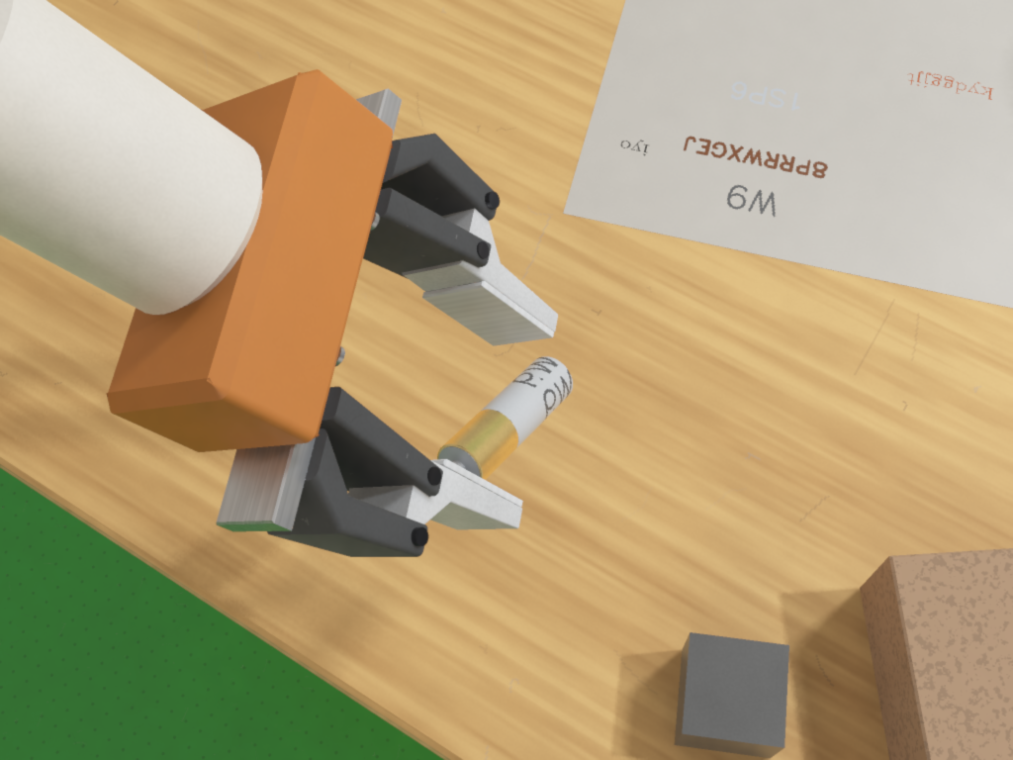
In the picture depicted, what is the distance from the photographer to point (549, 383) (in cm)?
33.8

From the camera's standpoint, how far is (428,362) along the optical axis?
45.1 centimetres

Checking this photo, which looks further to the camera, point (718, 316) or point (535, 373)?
point (718, 316)

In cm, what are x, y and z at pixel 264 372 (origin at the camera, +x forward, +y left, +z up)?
(24.0, 4.8, 0.1)

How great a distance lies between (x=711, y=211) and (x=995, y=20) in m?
0.15

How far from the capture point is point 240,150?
9.59 inches

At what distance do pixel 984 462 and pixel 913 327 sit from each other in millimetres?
57

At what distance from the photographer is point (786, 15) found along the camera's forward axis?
509mm

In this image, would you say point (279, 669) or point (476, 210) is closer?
point (476, 210)

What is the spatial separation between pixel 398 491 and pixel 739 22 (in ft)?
1.02

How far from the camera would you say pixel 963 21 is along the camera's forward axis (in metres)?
0.50

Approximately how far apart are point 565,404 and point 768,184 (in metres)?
0.12

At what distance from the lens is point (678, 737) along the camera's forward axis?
379 mm

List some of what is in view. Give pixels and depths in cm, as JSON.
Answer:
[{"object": "block", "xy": [732, 696], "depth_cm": 37.0}]

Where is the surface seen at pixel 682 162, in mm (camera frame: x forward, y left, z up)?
(481, -70, 87)

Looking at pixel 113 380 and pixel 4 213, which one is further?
pixel 113 380

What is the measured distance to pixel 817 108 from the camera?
1.604ft

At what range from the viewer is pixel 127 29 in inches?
20.52
